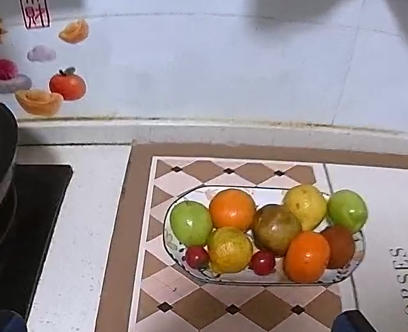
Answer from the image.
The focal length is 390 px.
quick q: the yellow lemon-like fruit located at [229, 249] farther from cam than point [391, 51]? No
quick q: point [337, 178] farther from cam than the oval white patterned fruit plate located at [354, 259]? Yes
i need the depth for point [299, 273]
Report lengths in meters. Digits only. 0.428
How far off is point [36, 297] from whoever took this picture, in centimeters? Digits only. 44.5
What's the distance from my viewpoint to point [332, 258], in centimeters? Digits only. 45.9
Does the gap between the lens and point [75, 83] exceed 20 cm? Yes
